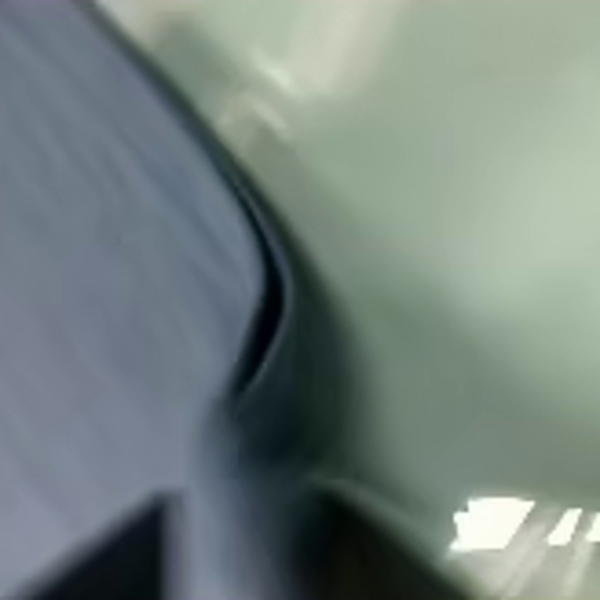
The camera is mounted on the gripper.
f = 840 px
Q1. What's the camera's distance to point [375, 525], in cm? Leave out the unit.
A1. 17

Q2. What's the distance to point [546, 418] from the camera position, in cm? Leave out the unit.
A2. 14

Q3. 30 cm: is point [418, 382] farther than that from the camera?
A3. No.

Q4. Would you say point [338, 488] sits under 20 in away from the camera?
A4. Yes.

